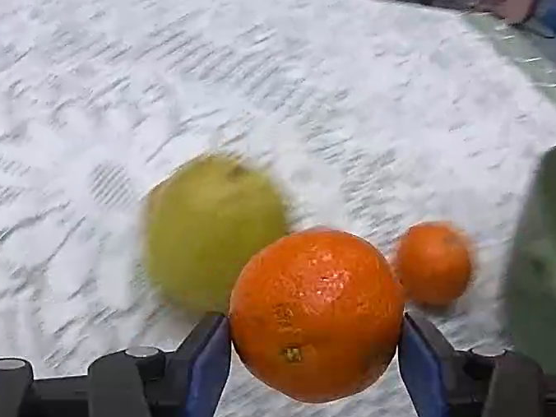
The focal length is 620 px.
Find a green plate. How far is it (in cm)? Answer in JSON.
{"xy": [544, 241], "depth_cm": 24.5}
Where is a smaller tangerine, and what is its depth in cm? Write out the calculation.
Pixel: (433, 263)
Opposite edges: (434, 221), (434, 310)
Apparent size = 310 - 221 = 89 px
Physical size: about 4.5 cm
Depth = focal length * physical size / apparent size = 620 * 4.5 / 89 = 31.3 cm
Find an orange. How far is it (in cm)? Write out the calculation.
Pixel: (318, 315)
Opposite edges: (239, 275), (394, 352)
Apparent size = sqrt((394 - 239)^2 + (352 - 275)^2) = 173 px
Physical size: about 4.3 cm
Depth = focal length * physical size / apparent size = 620 * 4.3 / 173 = 15.4 cm
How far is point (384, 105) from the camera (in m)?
0.467
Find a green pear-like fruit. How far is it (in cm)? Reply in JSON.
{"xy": [211, 229], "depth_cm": 22.8}
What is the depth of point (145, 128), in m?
0.354
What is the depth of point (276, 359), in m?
0.143
